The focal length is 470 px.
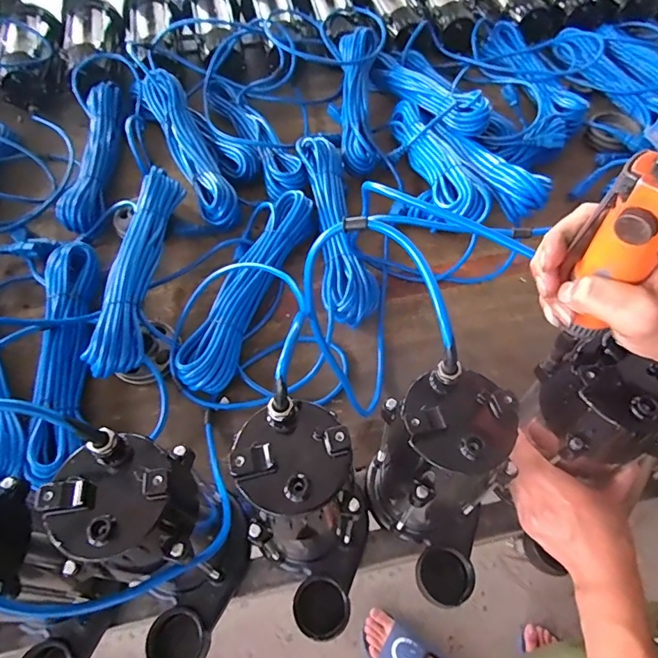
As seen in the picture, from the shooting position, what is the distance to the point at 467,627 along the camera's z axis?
1161 mm

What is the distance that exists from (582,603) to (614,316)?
11.34 inches

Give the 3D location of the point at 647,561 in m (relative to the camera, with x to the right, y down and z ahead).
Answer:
(0.859, 0.628, 1.272)

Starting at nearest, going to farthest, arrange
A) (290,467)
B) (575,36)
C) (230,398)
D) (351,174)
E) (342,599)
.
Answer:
(290,467) < (342,599) < (230,398) < (351,174) < (575,36)

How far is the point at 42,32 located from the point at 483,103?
0.91m

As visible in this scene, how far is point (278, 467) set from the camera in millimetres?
333

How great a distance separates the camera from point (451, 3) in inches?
40.13

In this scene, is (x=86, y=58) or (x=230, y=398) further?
(x=86, y=58)

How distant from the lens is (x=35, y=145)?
959mm

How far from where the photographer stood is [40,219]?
79.2 cm

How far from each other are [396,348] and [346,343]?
0.231ft

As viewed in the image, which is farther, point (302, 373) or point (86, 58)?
point (86, 58)

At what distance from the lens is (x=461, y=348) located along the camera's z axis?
654 millimetres

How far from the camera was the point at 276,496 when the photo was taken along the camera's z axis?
0.32 meters

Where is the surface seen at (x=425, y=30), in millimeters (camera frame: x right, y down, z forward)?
(201, -622, 984)

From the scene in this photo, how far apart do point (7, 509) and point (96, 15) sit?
1058 millimetres

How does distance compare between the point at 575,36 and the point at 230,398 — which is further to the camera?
the point at 575,36

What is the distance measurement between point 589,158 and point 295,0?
727 millimetres

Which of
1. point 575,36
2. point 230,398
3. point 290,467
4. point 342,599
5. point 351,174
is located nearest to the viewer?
point 290,467

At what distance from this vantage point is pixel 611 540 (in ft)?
1.34

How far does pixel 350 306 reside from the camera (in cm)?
63.8

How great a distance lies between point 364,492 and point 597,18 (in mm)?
1143

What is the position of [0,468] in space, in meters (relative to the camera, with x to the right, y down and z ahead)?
(-0.360, 0.153, 0.516)
